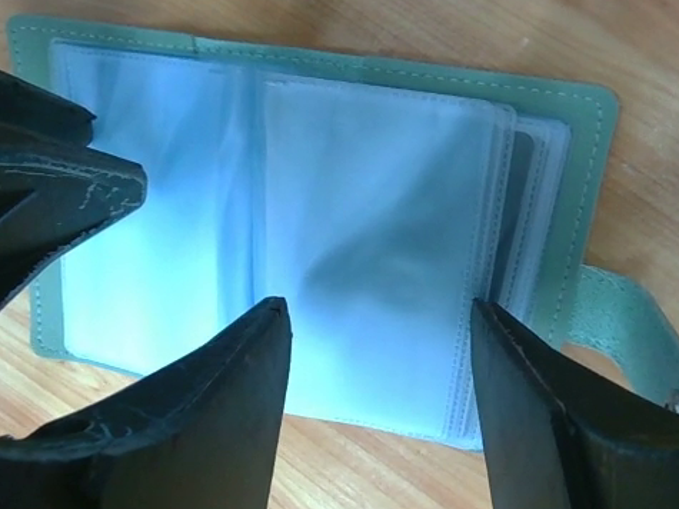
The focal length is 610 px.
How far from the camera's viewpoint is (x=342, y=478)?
19.8 centimetres

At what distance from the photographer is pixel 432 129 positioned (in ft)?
0.44

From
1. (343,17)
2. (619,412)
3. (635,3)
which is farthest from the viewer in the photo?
(343,17)

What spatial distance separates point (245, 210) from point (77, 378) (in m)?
0.10

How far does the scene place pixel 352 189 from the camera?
14.6cm

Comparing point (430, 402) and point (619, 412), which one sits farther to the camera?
point (430, 402)

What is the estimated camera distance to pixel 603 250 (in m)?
0.14

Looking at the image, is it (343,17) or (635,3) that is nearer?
(635,3)

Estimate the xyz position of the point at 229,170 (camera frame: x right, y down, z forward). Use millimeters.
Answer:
(-28, -21, 159)

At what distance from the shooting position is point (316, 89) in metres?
0.14

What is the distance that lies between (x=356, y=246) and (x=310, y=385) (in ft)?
0.15

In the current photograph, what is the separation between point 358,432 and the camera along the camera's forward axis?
7.44 inches

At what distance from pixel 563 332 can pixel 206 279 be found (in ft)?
0.31

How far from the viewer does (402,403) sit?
0.17 meters

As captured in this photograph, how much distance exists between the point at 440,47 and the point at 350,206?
0.04m

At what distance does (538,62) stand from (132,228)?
11.6cm

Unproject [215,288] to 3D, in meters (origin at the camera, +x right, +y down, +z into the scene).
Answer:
(-0.034, 0.009, 0.172)

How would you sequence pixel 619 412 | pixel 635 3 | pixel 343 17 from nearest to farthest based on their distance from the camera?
pixel 619 412, pixel 635 3, pixel 343 17

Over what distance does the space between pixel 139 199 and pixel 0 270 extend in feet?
0.12

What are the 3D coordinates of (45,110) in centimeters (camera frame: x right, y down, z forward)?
(-7.1, -3.5, 15.3)

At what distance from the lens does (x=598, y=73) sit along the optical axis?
13.0 cm

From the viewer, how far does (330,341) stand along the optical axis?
0.16 meters
